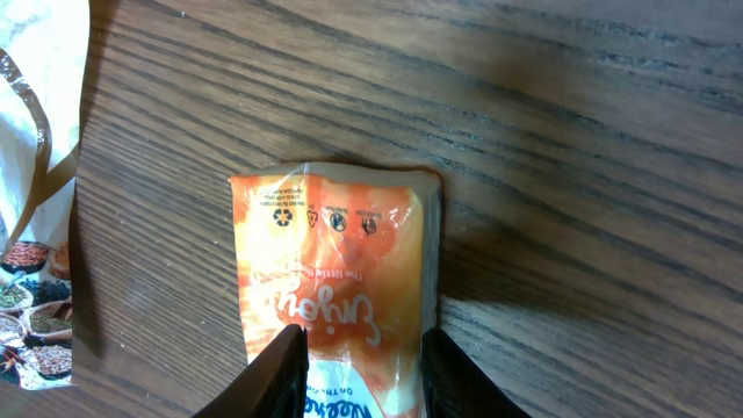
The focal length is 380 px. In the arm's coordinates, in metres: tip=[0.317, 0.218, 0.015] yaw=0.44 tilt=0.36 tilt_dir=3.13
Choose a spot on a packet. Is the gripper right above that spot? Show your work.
Packet: at (337, 221)
Spot straight below the gripper: (367, 345)
Gap right in the image ≈ -0.008 m
Gap up in the image ≈ 0.032 m
Image right, in the arm's axes = (cos(yaw), sin(yaw)) = (cos(0.44), sin(0.44)) = (0.905, 0.426)
Image up, in the arm's axes = (-sin(yaw), cos(yaw)) = (-0.426, 0.905)
Move = gap right · image right + gap up · image up = -0.008 · (0.905, 0.426) + 0.032 · (-0.426, 0.905) = (-0.021, 0.026) m
Target = tip + move = (0.317, 0.218) + (-0.021, 0.026) = (0.296, 0.244) m
Distance to move = √((-0.021)² + 0.026²) = 0.033 m
Lined up (within 0.02 m)? 0.033 ≥ 0.02, so no
